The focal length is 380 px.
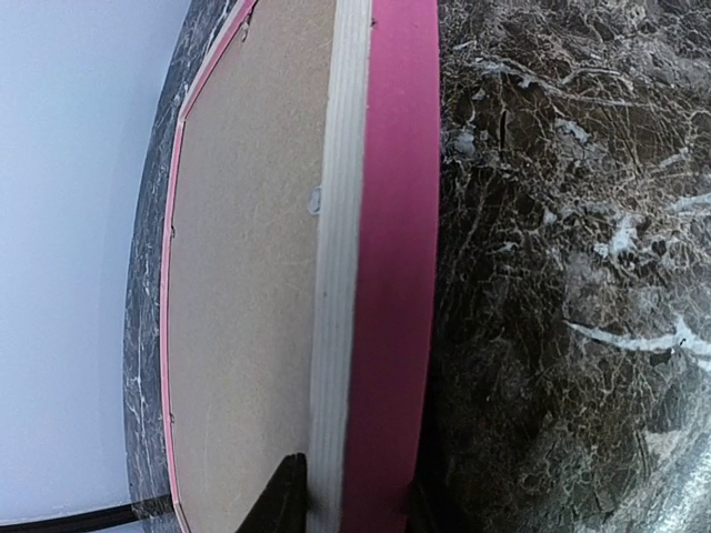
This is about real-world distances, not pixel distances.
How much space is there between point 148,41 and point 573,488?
642 millimetres

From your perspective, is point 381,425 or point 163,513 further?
point 163,513

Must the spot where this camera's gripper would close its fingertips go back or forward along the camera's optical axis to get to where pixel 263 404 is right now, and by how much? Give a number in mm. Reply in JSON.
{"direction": "forward", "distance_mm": 45}

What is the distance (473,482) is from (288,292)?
12.0 centimetres

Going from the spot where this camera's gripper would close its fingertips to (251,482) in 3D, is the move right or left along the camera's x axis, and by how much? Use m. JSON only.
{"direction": "left", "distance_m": 0.044}

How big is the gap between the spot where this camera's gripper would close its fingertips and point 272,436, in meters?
0.048

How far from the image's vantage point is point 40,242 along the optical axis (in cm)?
40.7

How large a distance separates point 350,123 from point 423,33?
0.029m

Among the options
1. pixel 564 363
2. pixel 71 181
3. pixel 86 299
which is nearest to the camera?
pixel 564 363

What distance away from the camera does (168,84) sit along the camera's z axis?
1.419ft

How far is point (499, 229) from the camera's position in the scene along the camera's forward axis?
14.9 centimetres

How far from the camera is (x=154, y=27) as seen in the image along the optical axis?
1.408 ft

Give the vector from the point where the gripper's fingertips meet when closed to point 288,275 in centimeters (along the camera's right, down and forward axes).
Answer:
(-2.2, -5.1, 3.4)

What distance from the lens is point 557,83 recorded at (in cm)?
13.0

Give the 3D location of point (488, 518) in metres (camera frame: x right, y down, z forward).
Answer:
(0.065, 0.114, 0.140)

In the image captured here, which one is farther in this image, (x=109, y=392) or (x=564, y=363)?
(x=109, y=392)

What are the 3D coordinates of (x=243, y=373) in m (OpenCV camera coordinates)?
(-0.044, 0.046, 0.157)

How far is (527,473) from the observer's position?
13.2 centimetres

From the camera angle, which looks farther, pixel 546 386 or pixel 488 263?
pixel 488 263

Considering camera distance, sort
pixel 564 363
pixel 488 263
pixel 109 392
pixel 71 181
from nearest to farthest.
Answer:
1. pixel 564 363
2. pixel 488 263
3. pixel 71 181
4. pixel 109 392

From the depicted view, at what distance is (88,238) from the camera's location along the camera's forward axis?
45.7cm

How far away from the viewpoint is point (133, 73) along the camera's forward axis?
0.434 meters

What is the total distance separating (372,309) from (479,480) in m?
0.129

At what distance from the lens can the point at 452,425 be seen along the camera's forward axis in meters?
0.158

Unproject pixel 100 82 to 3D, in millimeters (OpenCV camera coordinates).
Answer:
(-337, -254, 405)

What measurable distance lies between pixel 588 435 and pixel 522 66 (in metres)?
0.156

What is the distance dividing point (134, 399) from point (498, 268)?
1.717ft
